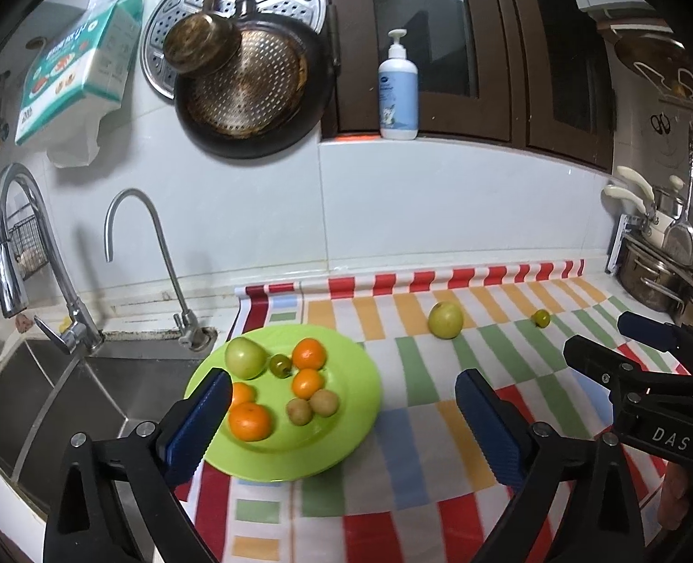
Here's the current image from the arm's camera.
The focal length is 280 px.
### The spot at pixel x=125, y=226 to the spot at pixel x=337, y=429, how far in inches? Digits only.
18.9

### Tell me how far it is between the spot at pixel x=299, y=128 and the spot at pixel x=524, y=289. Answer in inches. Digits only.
18.8

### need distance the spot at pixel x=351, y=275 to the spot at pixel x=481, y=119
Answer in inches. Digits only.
15.1

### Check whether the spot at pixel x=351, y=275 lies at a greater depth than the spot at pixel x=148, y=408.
Yes.

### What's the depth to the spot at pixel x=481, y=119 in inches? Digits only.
16.4

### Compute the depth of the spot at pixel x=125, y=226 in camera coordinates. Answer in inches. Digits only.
15.0

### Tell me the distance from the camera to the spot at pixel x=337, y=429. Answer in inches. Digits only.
9.4

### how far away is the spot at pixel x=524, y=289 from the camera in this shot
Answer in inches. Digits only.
18.1

